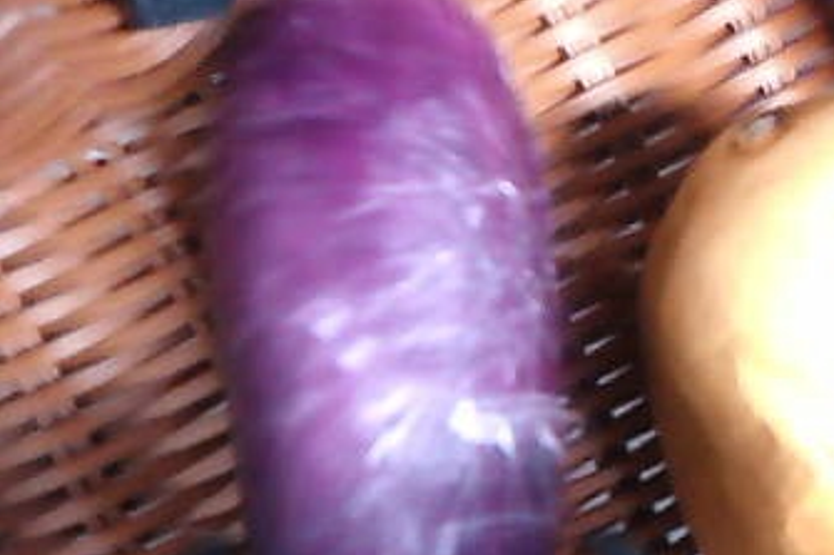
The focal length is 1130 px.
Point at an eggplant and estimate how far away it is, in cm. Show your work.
Pixel: (387, 319)
Opposite edges: (239, 469), (560, 448)
Size in pixels = √((560 − 239)² + (469 − 448)²) = 322 px
Physical size ≈ 3.1 cm
Distance from the camera = focal length × physical size ÷ size in pixels = 1130 × 3.1 ÷ 322 = 10.9 cm
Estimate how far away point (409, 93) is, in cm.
10.9
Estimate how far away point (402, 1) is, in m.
0.115
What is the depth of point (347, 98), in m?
0.107
